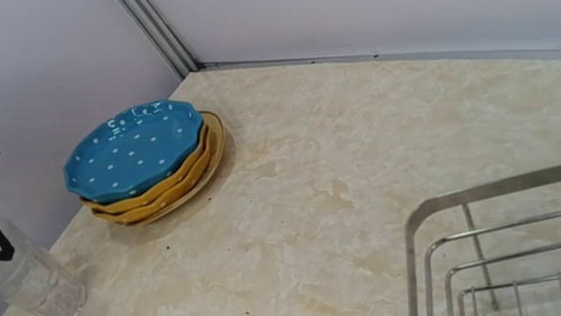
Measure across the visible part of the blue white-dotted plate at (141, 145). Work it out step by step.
True span ≈ 19.5 cm
Edges: (69, 191), (196, 111)
Apparent span = √((196 − 69)² + (191 − 111)²) = 150 px
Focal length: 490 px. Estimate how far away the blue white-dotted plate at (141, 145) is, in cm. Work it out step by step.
Distance = focal length × true span ÷ apparent span = 490 × 19.5 ÷ 150 = 63.7 cm
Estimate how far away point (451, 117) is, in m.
0.47
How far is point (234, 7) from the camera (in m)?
0.71
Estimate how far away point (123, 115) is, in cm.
70.0
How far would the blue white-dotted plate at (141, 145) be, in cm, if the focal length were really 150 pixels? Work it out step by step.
Distance = focal length × true span ÷ apparent span = 150 × 19.5 ÷ 150 = 19.5 cm
